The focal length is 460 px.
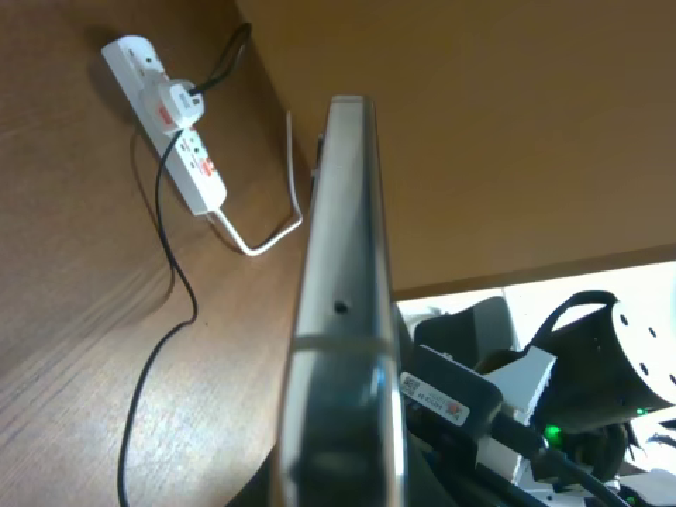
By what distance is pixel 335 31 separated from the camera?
805 millimetres

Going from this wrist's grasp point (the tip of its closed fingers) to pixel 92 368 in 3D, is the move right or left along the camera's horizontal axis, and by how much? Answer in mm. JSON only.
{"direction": "left", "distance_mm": 209}

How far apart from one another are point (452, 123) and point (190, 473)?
681 mm

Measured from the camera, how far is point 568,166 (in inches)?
31.46

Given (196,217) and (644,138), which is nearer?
(196,217)

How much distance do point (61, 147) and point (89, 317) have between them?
15.5 centimetres

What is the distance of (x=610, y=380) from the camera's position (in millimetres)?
220

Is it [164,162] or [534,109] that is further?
[534,109]

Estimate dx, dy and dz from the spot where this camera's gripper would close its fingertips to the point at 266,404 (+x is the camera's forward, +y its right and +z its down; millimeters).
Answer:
(511, -96, 166)

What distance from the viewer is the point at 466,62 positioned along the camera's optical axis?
30.14 inches

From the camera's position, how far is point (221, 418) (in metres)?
0.519

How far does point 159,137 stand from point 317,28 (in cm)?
42.7

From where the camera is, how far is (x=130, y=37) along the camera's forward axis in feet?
1.642

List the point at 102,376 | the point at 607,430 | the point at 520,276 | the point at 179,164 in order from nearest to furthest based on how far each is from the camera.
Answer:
1. the point at 607,430
2. the point at 102,376
3. the point at 179,164
4. the point at 520,276

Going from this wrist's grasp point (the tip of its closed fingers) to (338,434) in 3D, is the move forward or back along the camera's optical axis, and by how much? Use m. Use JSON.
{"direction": "back", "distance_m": 0.035}

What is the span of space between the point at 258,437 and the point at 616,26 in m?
0.793

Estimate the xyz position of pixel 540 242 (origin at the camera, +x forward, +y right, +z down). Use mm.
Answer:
(881, 396, -21)

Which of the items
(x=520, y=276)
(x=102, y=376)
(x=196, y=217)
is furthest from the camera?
(x=520, y=276)

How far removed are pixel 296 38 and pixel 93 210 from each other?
0.552 m

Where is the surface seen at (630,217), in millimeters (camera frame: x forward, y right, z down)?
(809, 533, -66)

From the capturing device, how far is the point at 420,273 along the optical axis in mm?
999

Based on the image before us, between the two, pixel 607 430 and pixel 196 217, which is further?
pixel 196 217

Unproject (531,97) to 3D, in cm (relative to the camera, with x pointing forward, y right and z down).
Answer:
(76.3, 32.9, -26.5)

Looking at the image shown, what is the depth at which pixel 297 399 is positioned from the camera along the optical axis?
2.51 inches

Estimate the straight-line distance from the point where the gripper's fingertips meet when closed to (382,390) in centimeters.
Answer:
3.2

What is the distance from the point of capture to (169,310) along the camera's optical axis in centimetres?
48.8

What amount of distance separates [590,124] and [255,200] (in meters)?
0.574
